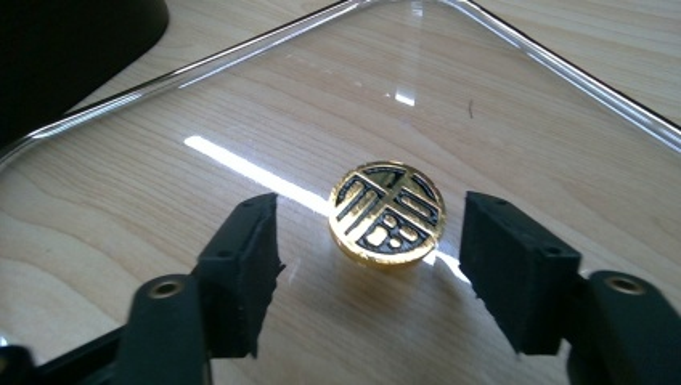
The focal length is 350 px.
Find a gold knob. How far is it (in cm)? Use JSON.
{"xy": [386, 214], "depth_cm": 10.0}
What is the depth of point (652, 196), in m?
0.129
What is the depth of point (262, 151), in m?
0.147
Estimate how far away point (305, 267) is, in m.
0.119
